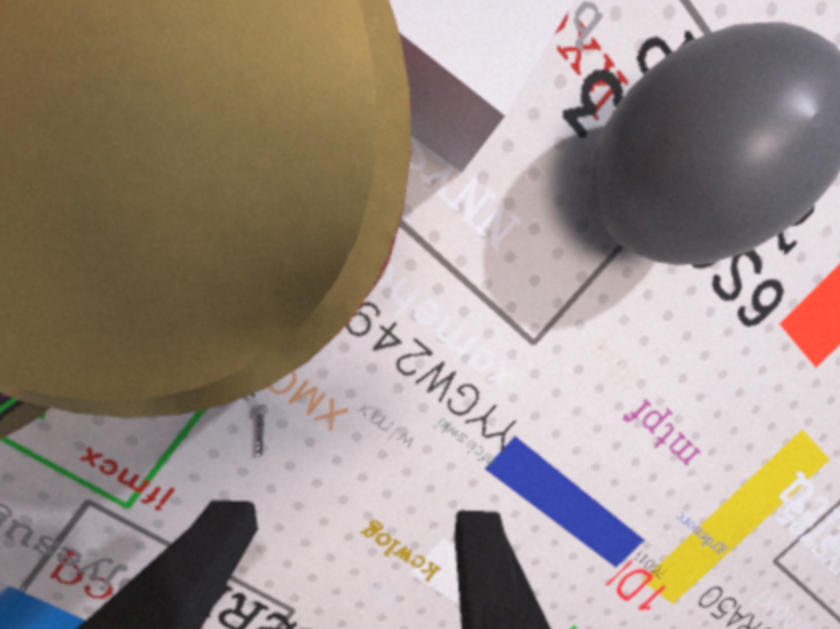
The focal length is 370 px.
### Does the bolt lie on the left-hand or right-hand side of the gripper?
left

### Relative to my fingertips, how far to the side is the can (centimeters)? Number only. Count right as positive.
-1.6

### Give the lateral move that would center the gripper on the ball. (Unit: centimeters) Number only. Use signs: + is right.
8.9

